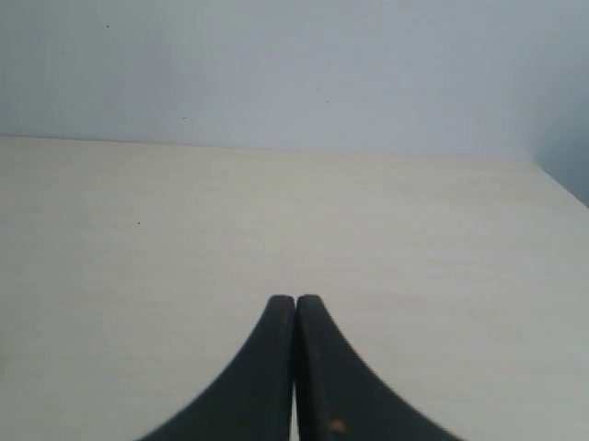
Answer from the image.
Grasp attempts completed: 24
Compute the depth of the pale wall at [276, 64] in camera coordinates. Measure in mm. Just the number.
591

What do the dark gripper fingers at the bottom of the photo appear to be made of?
Possibly plastic or rubber

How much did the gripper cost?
The price of the gripper cannot be determined from the photo.

How far into the scene is pixel [398, 249], counting from the camera (mm)? Just the number.
475

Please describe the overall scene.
The photo shows a broad, pale beige surface that is almost entirely bare, with a plain bluish-grey area behind it. Two dark, tapered gripper fingers extend upward from the bottom edge and nearly meet at their tips.

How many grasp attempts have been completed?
24 grasp attempts

